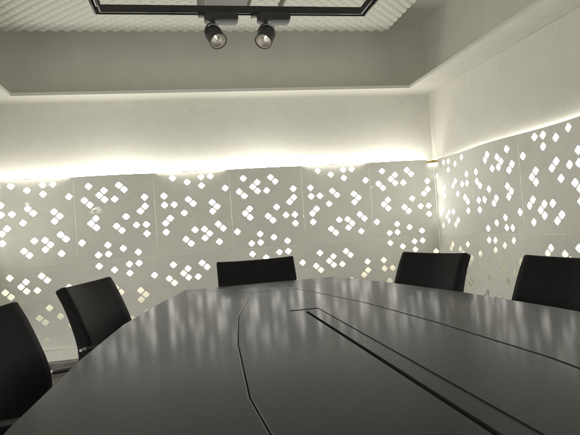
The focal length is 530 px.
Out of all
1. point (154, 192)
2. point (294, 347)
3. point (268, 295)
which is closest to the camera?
point (294, 347)

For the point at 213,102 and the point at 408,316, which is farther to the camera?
the point at 213,102

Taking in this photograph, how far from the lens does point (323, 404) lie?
2.49 feet

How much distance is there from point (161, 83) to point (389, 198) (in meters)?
2.13

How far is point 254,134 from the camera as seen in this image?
4.46 meters

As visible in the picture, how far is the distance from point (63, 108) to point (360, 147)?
2.47 metres

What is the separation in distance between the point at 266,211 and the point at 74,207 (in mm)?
1487

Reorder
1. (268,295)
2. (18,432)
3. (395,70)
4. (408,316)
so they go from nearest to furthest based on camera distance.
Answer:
(18,432), (408,316), (268,295), (395,70)

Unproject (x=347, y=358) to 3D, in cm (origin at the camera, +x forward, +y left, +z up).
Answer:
(101, -11, -27)

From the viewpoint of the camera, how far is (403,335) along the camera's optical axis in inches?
46.1

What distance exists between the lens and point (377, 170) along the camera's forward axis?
4508 millimetres

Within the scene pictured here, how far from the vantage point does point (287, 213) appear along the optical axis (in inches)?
171

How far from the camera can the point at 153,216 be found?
414 cm

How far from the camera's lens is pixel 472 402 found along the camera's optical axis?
73 centimetres

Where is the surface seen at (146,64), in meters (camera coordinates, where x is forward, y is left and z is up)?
(4.31, 1.17, 1.25)

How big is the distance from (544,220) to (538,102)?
0.75m

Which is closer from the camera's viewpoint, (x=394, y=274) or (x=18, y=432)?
(x=18, y=432)

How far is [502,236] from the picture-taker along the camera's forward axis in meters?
3.72

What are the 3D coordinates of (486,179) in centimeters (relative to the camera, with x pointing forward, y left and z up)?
(382, -142, 27)

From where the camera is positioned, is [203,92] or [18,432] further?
[203,92]

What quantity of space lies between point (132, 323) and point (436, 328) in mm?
897

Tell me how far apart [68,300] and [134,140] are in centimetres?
262

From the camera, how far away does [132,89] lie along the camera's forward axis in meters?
4.28
